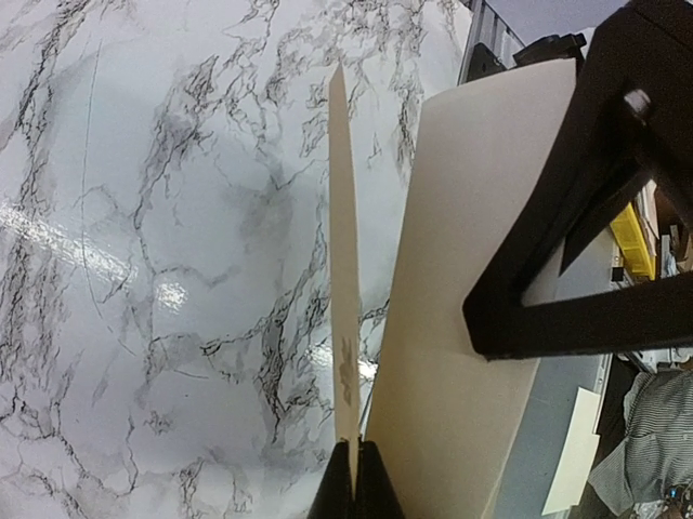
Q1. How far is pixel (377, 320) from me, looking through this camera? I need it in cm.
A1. 28.4

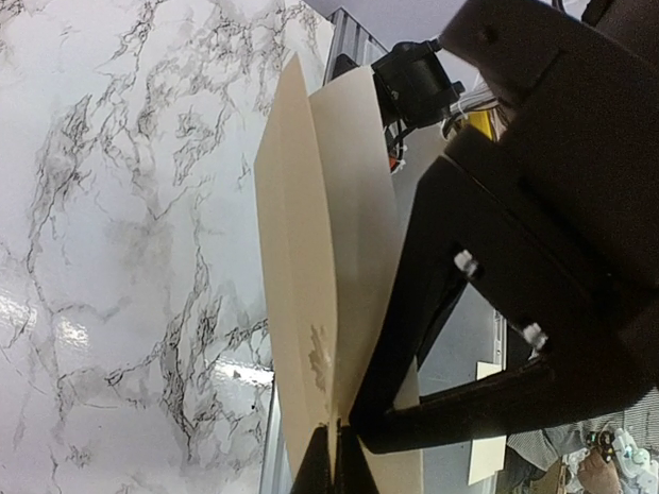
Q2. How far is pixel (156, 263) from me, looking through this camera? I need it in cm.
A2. 23.4

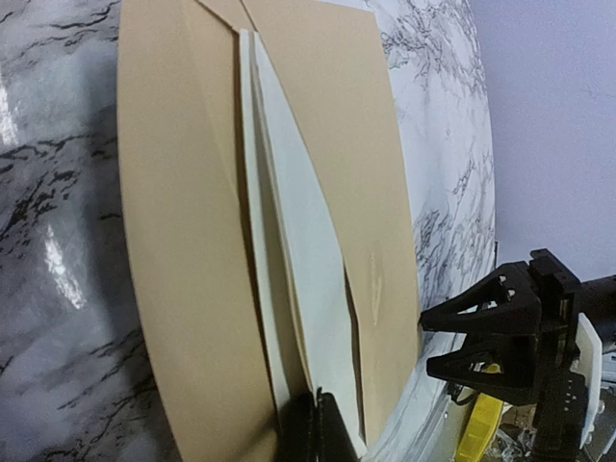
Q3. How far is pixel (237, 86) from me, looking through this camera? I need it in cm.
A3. 7.2

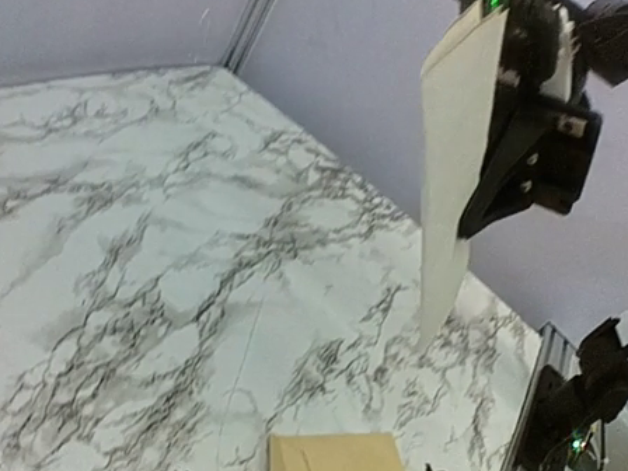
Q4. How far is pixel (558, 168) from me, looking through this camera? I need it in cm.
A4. 26.1

